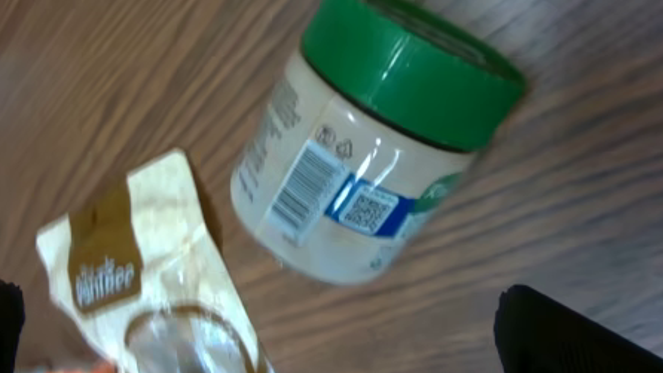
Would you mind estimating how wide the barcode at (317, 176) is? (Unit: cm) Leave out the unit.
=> 1.4
